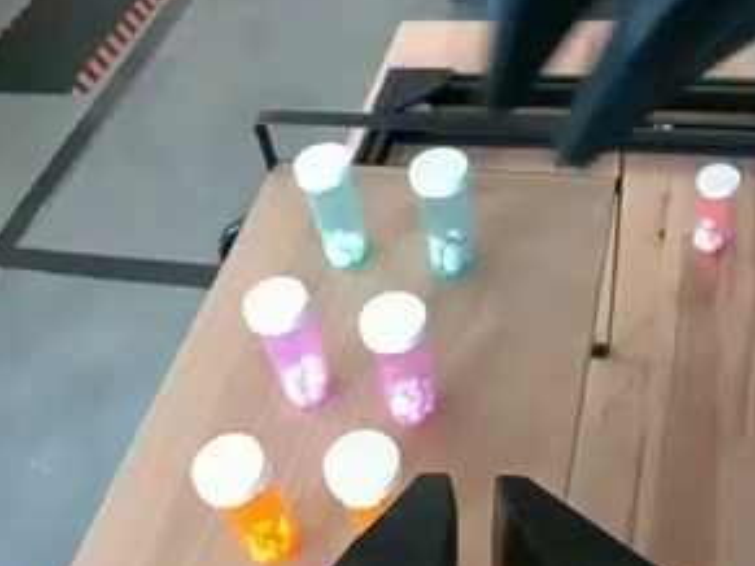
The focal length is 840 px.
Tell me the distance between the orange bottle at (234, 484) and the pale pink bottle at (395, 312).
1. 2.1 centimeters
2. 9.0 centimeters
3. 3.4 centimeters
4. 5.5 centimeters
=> 2.
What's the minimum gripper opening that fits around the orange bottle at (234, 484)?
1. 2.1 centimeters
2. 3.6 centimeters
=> 1.
